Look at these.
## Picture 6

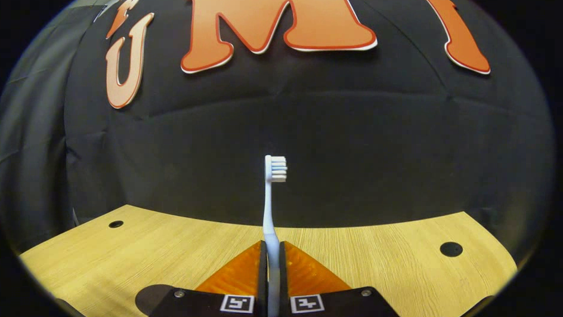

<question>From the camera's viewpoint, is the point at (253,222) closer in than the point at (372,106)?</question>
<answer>No</answer>
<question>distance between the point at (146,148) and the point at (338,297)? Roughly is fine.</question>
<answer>About 565 mm</answer>
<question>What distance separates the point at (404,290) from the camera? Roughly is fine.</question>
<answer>About 160 mm</answer>
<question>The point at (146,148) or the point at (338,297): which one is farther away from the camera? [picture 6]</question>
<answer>The point at (146,148)</answer>
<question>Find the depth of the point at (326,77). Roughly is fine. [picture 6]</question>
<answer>About 316 mm</answer>
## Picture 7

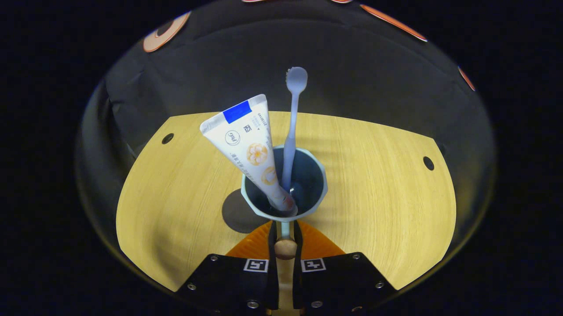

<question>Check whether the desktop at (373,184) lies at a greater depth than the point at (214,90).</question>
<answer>No</answer>
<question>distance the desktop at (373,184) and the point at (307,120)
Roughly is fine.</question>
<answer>About 207 mm</answer>
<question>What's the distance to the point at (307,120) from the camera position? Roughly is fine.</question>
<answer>About 304 mm</answer>
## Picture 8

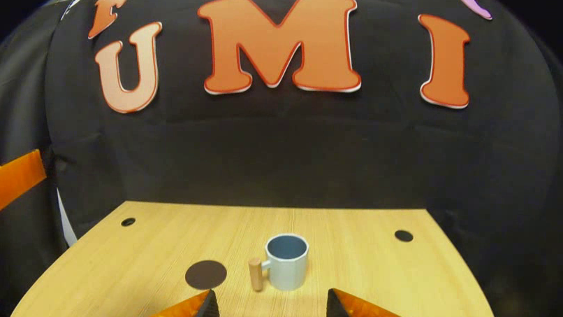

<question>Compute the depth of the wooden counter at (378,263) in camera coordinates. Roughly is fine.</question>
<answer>About 442 mm</answer>
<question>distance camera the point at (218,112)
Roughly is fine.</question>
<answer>About 570 mm</answer>
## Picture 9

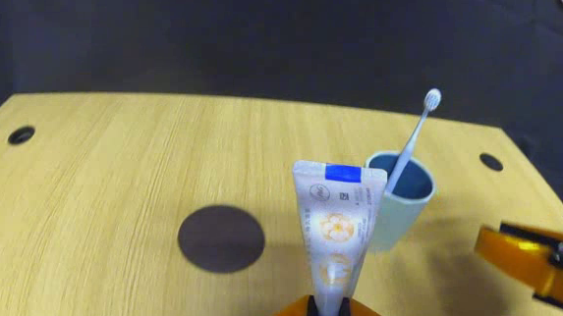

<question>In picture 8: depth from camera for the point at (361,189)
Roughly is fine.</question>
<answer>About 600 mm</answer>
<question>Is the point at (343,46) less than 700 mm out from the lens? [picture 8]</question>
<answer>Yes</answer>
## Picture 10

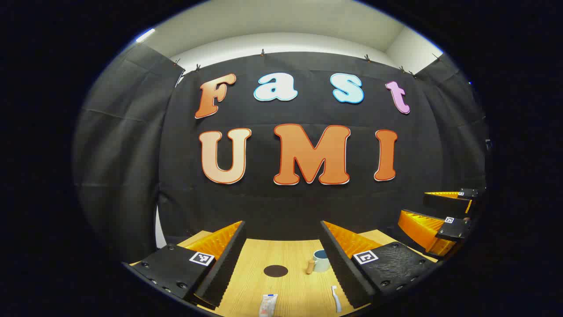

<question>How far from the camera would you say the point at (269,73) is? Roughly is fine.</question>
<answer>About 828 mm</answer>
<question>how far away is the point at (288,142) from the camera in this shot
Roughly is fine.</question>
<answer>About 767 mm</answer>
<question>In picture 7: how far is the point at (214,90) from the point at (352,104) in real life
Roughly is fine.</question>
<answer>About 356 mm</answer>
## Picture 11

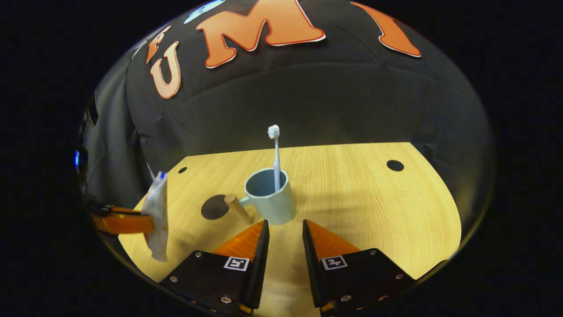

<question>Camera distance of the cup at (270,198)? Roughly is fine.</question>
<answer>About 200 mm</answer>
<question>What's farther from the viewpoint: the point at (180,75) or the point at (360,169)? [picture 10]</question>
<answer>The point at (180,75)</answer>
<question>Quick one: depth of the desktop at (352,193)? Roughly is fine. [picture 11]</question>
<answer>About 262 mm</answer>
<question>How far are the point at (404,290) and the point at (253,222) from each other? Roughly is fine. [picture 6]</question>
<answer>About 334 mm</answer>
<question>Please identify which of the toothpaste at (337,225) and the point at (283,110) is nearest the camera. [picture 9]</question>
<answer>The toothpaste at (337,225)</answer>
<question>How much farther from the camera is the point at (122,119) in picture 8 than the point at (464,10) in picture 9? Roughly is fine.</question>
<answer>159 mm</answer>
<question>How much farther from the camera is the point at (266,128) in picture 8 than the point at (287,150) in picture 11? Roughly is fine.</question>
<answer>91 mm</answer>
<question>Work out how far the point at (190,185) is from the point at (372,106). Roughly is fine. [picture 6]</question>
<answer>About 429 mm</answer>
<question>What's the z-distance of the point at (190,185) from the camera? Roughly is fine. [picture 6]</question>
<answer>About 427 mm</answer>
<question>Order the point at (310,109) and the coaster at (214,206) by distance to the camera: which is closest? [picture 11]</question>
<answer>The coaster at (214,206)</answer>
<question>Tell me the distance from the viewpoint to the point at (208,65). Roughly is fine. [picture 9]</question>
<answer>About 547 mm</answer>
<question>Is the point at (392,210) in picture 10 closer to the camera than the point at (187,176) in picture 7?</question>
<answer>No</answer>
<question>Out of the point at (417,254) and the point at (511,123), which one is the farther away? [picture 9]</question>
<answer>The point at (511,123)</answer>
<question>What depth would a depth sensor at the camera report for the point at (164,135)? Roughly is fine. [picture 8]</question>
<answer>About 611 mm</answer>
